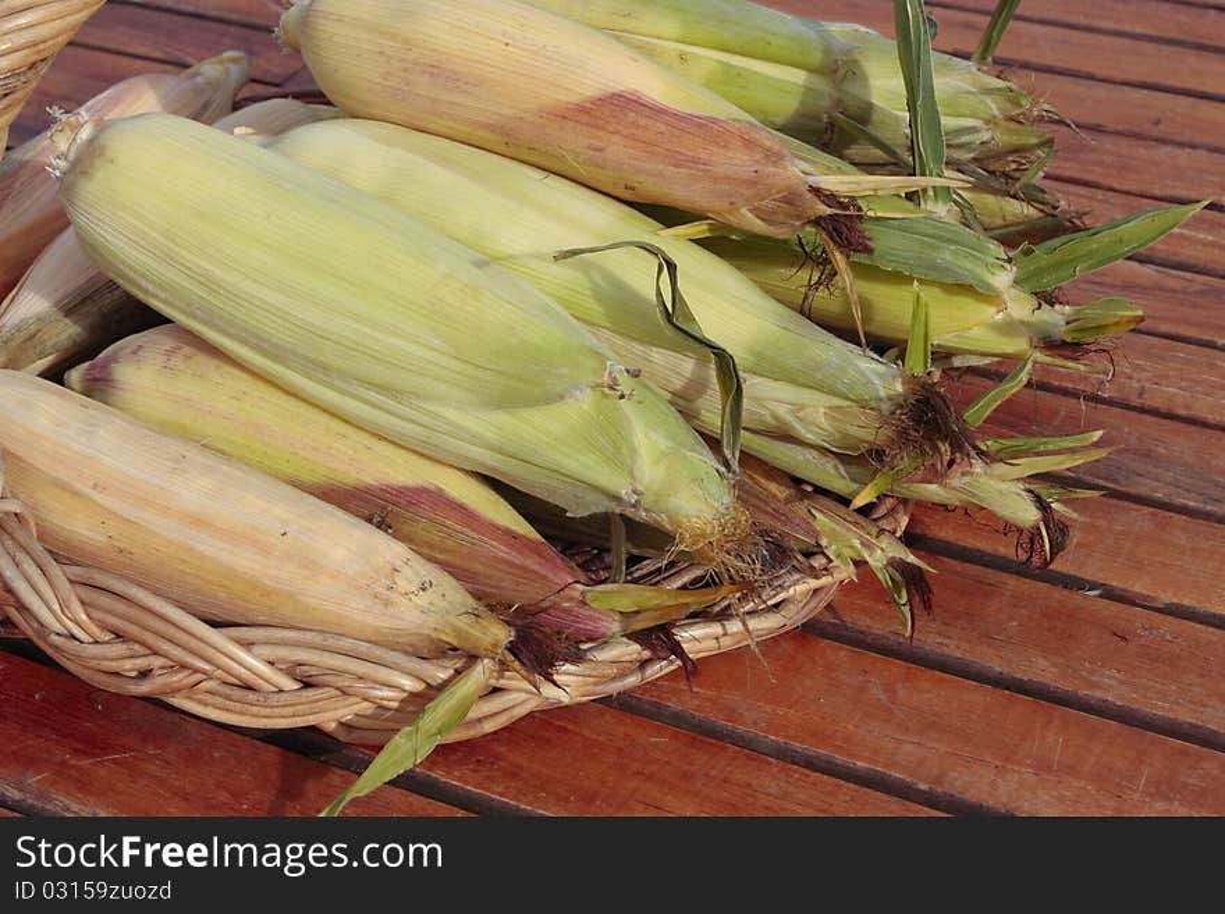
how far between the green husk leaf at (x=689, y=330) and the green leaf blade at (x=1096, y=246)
16.8 cm
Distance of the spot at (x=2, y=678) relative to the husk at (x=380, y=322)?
17.5 cm
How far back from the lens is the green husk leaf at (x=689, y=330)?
63.4 cm
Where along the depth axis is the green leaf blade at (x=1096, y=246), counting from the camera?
72.6 cm
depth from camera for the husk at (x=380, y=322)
65.7 cm
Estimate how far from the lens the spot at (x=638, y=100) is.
69.8 cm
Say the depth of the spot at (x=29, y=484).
67.0 cm
